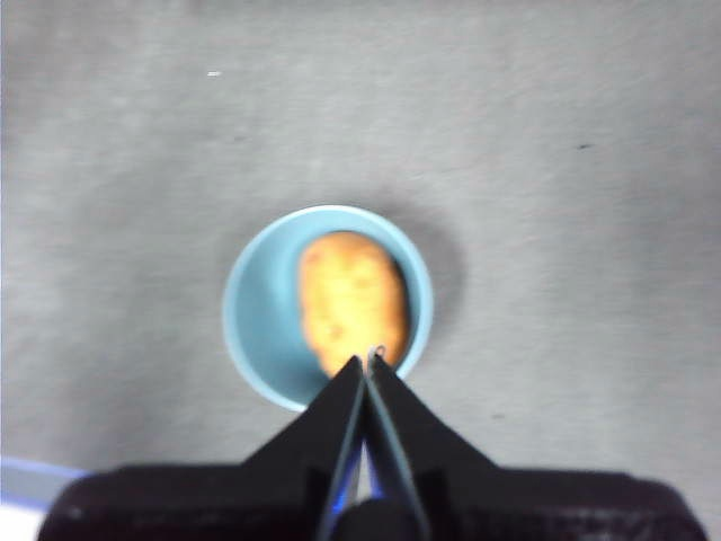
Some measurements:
* **true distance the surface at (58, 329) to the blue bowl at (257, 310) (centimetres):** 16.9
* **true distance the potato at (352, 298) to the surface at (38, 390) (centimetres):** 25.5
* **true distance the surface at (383, 516) to the surface at (493, 94) (centimetres):** 35.1
* **true distance the surface at (460, 63) to the surface at (557, 422) (centimetres):** 25.6
* **range to the blue bowl at (257, 310) (centimetres):** 32.3
* **farther of the potato at (352, 298) and the surface at (493, 94):** surface at (493, 94)
* **closest between the surface at (58, 329) and the surface at (557, 422):** surface at (557, 422)
